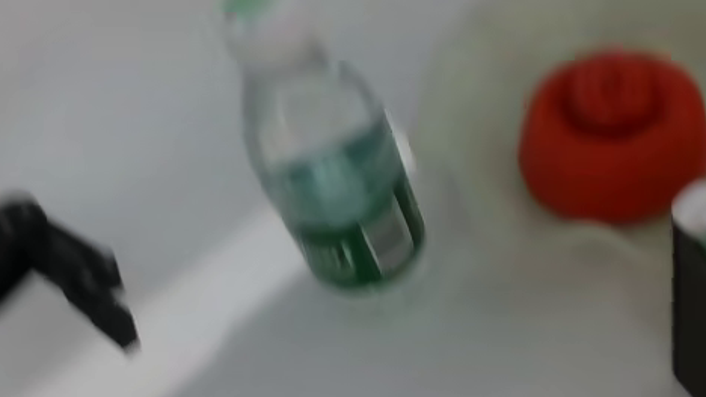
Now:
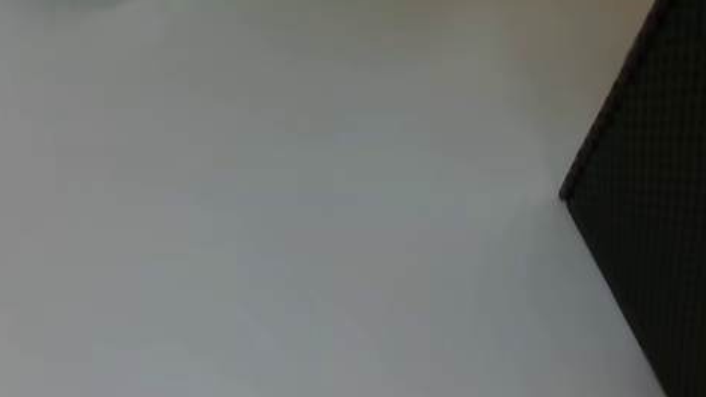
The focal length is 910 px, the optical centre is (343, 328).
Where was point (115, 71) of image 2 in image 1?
[406, 347]
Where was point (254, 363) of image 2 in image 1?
out of view
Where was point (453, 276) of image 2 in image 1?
out of view
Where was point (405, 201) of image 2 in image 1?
[580, 392]
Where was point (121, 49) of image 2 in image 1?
[408, 335]
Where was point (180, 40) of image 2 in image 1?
[439, 325]
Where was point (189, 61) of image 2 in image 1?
[445, 335]
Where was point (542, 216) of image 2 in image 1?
[665, 389]
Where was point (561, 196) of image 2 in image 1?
[673, 372]
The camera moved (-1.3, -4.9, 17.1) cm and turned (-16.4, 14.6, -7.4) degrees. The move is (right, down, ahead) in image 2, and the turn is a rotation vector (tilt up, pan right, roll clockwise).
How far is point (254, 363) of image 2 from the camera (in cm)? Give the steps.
In image 1: out of view, so can't triangulate
Estimated depth: about 21.7 cm
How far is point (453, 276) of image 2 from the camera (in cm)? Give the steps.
In image 1: out of view, so can't triangulate
Estimated depth: about 22.2 cm
